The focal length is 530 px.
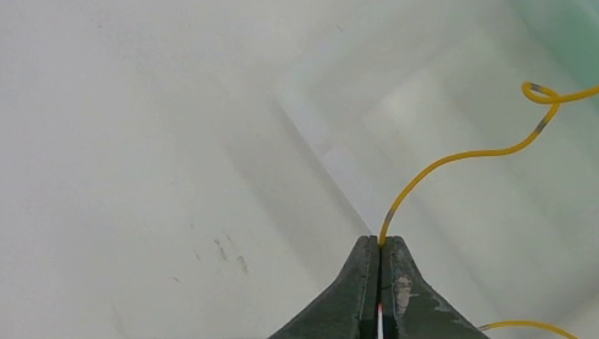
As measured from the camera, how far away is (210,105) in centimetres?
31.5

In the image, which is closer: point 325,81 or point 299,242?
point 325,81

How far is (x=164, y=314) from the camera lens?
1.040 ft

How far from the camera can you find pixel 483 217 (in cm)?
25.0

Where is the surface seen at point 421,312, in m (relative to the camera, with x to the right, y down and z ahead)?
(0.021, 0.024, 0.087)

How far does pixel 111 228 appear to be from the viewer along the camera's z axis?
0.334 meters

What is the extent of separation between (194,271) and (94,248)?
6.8 centimetres

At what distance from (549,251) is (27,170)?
31.5cm

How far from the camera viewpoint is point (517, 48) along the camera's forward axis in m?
0.249

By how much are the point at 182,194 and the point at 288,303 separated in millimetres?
89

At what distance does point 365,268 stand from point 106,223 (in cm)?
25.8

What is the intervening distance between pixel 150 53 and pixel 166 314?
153mm

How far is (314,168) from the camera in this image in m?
0.288

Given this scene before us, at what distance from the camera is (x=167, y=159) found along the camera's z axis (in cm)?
32.3

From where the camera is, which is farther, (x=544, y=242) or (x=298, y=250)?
(x=298, y=250)

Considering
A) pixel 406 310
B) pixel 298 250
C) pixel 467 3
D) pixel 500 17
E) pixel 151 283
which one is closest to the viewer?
pixel 406 310

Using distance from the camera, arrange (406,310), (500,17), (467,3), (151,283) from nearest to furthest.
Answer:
(406,310), (467,3), (500,17), (151,283)

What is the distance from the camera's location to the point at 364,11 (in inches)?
7.98

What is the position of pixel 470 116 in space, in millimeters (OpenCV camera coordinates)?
(86, -27, 256)

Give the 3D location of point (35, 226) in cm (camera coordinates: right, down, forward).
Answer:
(-16.0, 3.5, 35.6)

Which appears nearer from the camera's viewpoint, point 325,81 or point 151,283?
point 325,81

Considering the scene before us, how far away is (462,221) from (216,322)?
14.9 centimetres

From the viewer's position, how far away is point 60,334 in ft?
1.126
